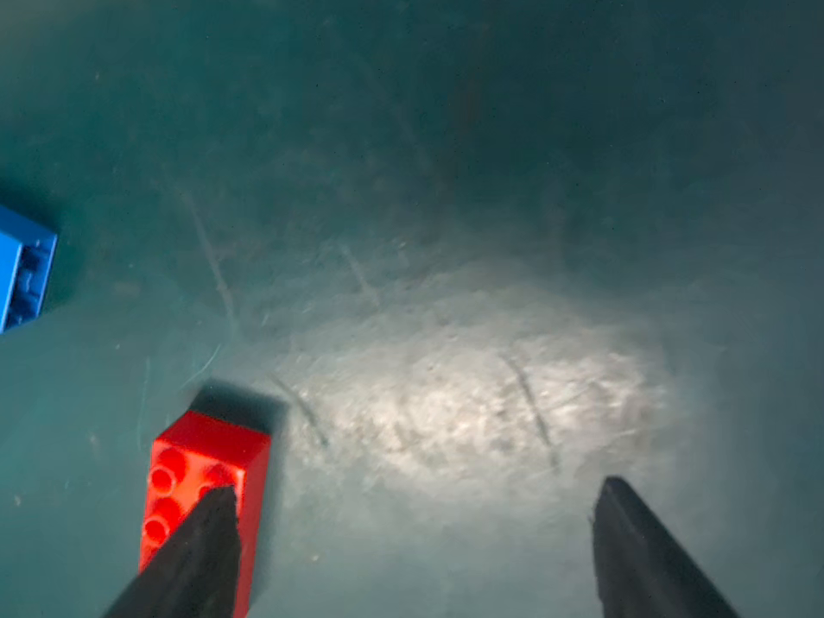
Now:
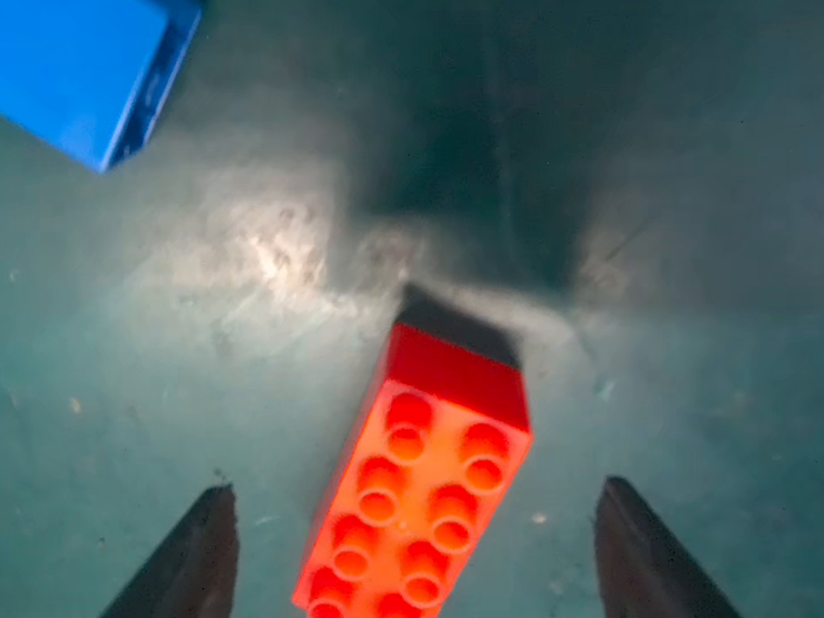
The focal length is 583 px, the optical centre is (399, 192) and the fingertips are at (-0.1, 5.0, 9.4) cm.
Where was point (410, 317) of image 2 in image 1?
[194, 405]
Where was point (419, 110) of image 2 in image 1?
[172, 269]
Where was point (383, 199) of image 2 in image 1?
[167, 330]
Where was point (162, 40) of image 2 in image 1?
[23, 255]
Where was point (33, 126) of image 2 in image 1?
out of view
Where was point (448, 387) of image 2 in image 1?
[195, 443]
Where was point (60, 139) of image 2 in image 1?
out of view
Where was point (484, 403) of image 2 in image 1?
[219, 452]
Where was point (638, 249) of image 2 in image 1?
[316, 338]
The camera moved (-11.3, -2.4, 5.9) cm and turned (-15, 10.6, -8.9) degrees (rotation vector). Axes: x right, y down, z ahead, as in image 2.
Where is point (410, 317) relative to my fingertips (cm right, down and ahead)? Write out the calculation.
Match in image 1: (194, 405)
Lens distortion: small
With the camera's turn undone = (194, 405) rotated by (15, -10.6, 8.9) degrees = (57, 212)
Disparity in x = 57 − 410 = -353 px
Pixels from centre = 57 − 399 = -342 px
Depth = (focal length × move right − pixels from centre × move ahead) ÷ disparity = (583 × (-11.3) − (-342) × 5.9) ÷ (-353) = (-6587.9 − (-2017.8)) ÷ (-353) = -4570.1 ÷ (-353) = 12.9 cm
Right of the camera ≈ 0.2 cm
Down from the camera ≈ 2.6 cm
From the fingertips = (right, down, depth) − fingertips = (0.2, 2.6, 12.9) − (-0.1, 5.0, 9.4) = (0.3, -2.4, 3.5) cm
If I closed now, would that point be between the fingertips? no
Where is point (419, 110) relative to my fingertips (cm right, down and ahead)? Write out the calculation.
Match in image 1: (172, 269)
Lens distortion: small
With the camera's turn undone = (172, 269) rotated by (15, -10.6, 8.9) degrees = (36, 66)
Disparity in x = 36 − 419 = -383 px
Pixels from centre = 36 − 399 = -363 px
Depth = (focal length × move right − pixels from centre × move ahead) ÷ disparity = (583 × (-11.3) − (-363) × 5.9) ÷ (-383) = (-6587.9 − (-2141.7)) ÷ (-383) = -4446.2 ÷ (-383) = 11.6 cm
Right of the camera = (x − centre x) × depth ÷ focal length = (419 − 399) × 11.6 ÷ 583 = 0.4 cm
Down from the camera = (y − centre y) × depth ÷ focal length = (110 − 192) × 11.6 ÷ 583 = -1.6 cm
From the fingertips = (right, down, depth) − fingertips = (0.4, -1.6, 11.6) − (-0.1, 5.0, 9.4) = (0.5, -6.6, 2.2) cm
If I closed now, would that point be between the fingertips? no
